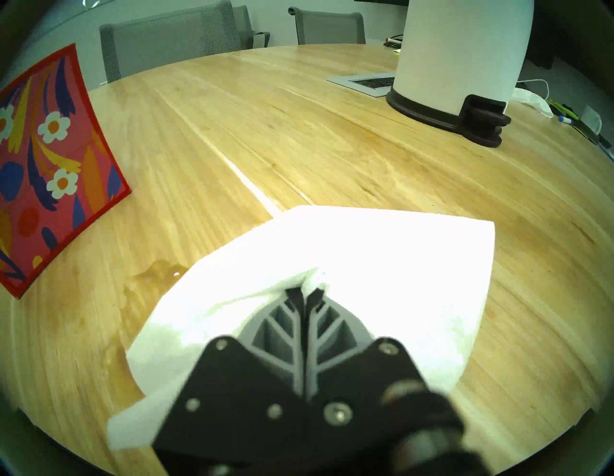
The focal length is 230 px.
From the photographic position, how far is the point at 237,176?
0.189 m

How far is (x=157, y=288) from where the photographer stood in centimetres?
11.9

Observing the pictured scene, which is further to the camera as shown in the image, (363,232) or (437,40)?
(437,40)

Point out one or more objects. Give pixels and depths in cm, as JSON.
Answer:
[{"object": "spill", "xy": [156, 271], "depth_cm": 12.6}]

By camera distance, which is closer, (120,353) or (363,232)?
(120,353)

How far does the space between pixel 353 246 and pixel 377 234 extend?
0.86 inches

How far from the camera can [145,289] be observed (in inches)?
4.65

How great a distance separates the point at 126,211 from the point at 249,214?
9.4cm

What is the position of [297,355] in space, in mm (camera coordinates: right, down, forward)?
(-3, 39, 75)

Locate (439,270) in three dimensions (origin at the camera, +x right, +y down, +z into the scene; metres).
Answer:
(0.080, 0.020, 0.133)

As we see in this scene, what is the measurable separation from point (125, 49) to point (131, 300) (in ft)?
2.838

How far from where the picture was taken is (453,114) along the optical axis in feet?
0.864

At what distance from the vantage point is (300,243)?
0.441ft

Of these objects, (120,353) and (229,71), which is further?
(229,71)

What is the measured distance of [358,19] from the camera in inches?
38.21

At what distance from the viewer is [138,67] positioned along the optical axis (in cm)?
58.8

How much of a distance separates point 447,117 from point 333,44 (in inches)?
34.68

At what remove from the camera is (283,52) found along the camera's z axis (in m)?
0.637
